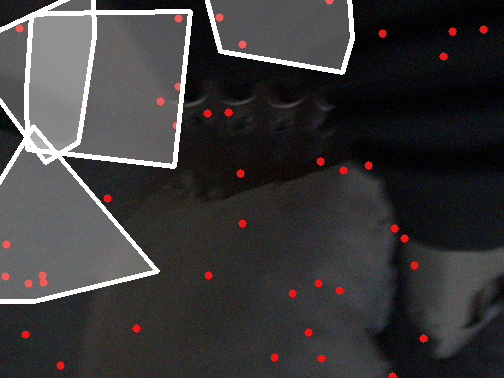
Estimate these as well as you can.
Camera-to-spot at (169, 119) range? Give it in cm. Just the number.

42.2

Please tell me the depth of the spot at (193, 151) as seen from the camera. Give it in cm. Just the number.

42.3

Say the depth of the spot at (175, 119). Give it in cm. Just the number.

42.4

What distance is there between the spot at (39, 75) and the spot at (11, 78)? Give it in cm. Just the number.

3.2

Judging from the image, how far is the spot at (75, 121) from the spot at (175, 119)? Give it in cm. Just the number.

13.5

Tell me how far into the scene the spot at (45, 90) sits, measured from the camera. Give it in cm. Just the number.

35.2

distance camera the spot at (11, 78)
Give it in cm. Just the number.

33.9

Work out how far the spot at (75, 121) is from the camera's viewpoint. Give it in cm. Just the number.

36.4

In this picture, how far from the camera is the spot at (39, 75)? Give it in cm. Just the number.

35.0

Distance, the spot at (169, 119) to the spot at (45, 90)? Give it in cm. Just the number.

16.0

